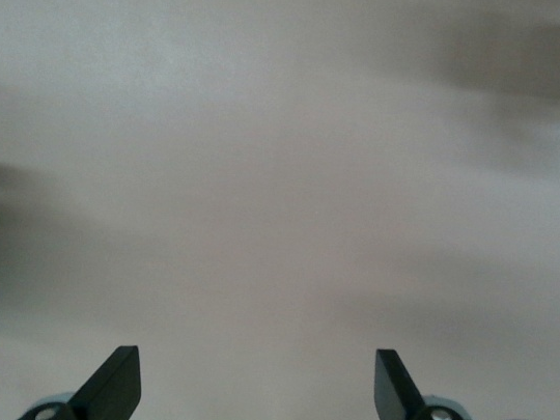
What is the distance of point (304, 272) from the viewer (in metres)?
0.596

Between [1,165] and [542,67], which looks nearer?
[542,67]

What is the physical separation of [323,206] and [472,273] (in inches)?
9.41

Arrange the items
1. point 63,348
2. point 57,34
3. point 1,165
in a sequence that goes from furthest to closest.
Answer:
point 63,348 > point 1,165 > point 57,34

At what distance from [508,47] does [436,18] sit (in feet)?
0.338

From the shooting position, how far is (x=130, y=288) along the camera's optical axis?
2.046ft

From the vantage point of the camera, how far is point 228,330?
24.53 inches

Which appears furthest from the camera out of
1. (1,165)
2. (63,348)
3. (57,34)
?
(63,348)

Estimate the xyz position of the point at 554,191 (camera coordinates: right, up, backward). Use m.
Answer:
(0.381, 0.026, -0.546)

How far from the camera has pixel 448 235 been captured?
0.569m

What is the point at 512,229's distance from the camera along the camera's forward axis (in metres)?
0.560

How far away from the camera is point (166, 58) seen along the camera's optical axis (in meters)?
0.557

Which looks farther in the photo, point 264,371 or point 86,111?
point 264,371

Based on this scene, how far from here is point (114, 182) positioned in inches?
23.41

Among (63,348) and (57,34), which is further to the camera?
(63,348)

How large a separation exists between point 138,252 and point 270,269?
0.202m

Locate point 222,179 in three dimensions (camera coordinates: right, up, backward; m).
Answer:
(-0.083, 0.043, -0.581)

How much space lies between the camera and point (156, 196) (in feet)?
1.947

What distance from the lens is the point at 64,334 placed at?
2.123ft

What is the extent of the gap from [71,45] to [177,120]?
0.594 feet

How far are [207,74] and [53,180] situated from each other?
0.283 m

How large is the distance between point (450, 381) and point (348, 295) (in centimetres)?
21.2

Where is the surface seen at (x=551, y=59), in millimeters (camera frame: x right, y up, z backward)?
(356, 197, -516)
